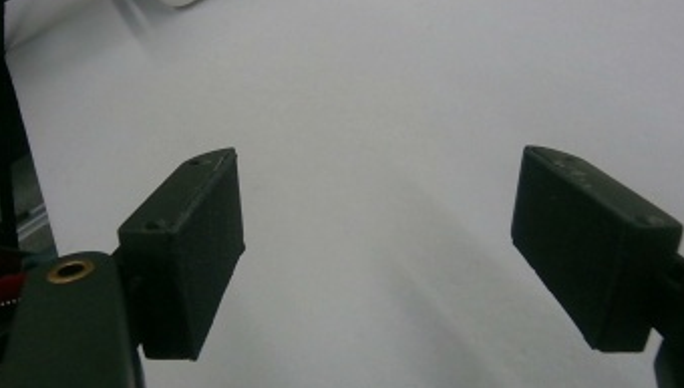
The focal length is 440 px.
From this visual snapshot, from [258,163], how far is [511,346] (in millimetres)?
150

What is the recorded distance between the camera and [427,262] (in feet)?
0.58

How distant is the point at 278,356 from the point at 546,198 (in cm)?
12.1

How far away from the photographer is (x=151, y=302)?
0.07 metres

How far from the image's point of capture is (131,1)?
0.40m

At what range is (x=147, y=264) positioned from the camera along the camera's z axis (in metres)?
0.07

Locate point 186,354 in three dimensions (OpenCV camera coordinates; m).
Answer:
(-0.027, 0.028, 0.077)

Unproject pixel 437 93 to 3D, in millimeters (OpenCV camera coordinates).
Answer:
(51, -53, 231)

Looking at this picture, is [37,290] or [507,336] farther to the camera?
[507,336]

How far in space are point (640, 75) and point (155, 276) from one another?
0.750ft

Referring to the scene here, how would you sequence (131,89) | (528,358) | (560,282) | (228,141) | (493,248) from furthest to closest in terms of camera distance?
(131,89) > (228,141) > (493,248) > (528,358) > (560,282)

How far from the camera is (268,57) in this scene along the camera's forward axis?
0.29 metres

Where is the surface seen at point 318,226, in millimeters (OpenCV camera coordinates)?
(-11, 15, 202)

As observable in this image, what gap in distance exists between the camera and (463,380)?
0.15m

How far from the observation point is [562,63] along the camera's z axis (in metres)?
0.22

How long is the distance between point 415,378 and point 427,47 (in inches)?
7.26

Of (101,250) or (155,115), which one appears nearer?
(101,250)

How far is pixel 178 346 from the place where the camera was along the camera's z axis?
76 millimetres

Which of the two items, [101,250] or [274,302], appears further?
[101,250]

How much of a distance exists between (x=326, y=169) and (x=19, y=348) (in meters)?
0.17

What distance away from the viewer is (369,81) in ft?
0.82

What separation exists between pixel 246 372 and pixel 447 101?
159mm

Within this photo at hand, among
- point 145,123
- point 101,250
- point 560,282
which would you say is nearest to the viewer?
point 560,282
